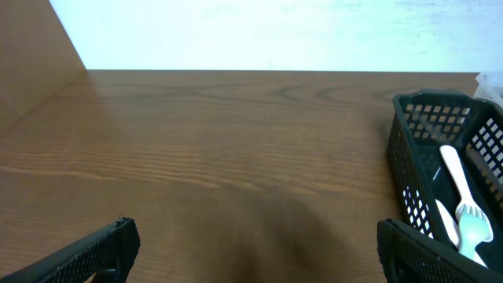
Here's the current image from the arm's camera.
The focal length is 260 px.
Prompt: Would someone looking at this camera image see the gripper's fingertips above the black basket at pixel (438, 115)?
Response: no

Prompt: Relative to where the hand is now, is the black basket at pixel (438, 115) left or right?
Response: right

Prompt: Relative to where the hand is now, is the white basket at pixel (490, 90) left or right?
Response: right

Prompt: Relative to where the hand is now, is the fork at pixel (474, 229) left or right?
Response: right

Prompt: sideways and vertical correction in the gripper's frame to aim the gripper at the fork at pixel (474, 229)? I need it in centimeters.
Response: right 24.1 cm and down 13.5 cm

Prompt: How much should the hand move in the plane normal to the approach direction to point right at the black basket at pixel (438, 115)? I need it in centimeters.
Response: right 26.5 cm and down 5.3 cm

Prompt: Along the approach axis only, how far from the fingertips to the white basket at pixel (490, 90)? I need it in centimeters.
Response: 27.8 cm

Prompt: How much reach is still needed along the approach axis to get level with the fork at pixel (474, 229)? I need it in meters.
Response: 0.136 m

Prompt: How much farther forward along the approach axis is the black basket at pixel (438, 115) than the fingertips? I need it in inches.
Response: 10.7 in

